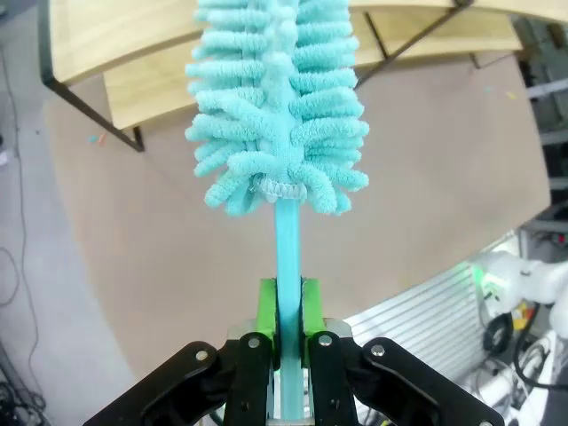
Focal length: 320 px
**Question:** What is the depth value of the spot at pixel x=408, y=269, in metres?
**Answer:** 0.649 m

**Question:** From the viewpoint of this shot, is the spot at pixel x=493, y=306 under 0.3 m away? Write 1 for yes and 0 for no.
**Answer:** 0

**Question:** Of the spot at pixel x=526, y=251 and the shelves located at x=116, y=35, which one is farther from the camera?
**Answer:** The spot at pixel x=526, y=251

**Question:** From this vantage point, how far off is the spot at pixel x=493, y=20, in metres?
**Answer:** 0.485 m

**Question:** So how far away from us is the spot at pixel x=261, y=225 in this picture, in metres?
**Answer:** 0.576 m

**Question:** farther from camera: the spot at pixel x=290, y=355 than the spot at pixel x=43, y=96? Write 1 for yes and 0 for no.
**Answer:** 0

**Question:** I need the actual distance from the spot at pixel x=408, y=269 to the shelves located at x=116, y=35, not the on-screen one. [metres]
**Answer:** 0.649 m

